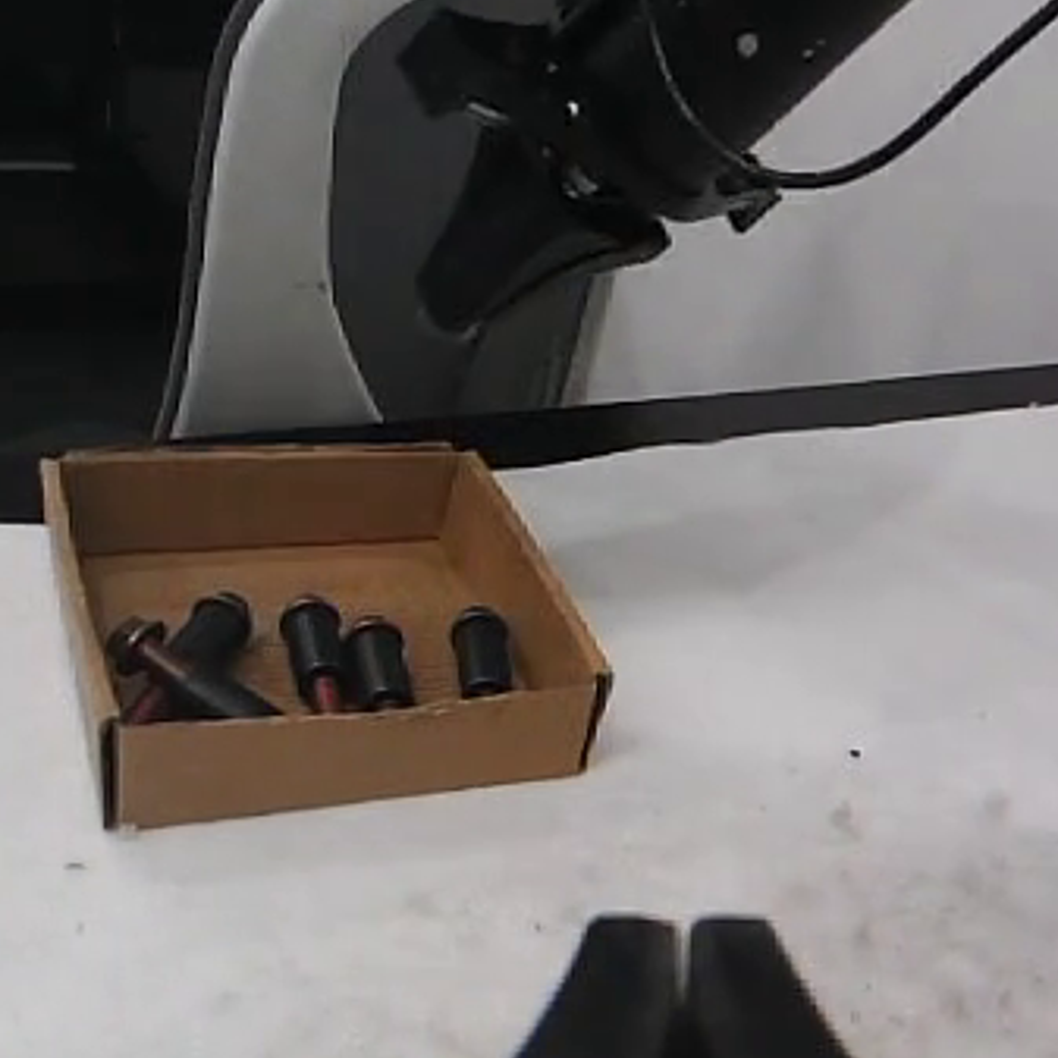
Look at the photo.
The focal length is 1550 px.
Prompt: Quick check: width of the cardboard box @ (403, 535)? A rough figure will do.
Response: About 0.16m.

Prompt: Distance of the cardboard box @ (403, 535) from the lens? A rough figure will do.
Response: Its depth is about 0.61m.

